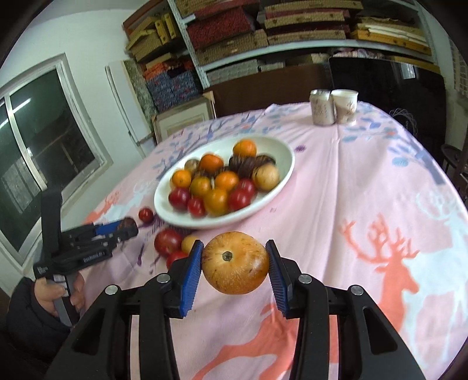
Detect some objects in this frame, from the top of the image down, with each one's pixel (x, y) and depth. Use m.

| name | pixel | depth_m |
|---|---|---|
| metal beverage can | [321, 100] | 0.363 |
| white paper cup | [345, 101] | 0.329 |
| white plate | [284, 156] | 0.294 |
| red tomato | [246, 185] | 0.254 |
| red tomato | [179, 198] | 0.273 |
| red tomato | [238, 199] | 0.231 |
| red tomato | [195, 206] | 0.256 |
| red tomato | [145, 214] | 0.305 |
| red tomato | [168, 241] | 0.219 |
| red tomato | [176, 255] | 0.203 |

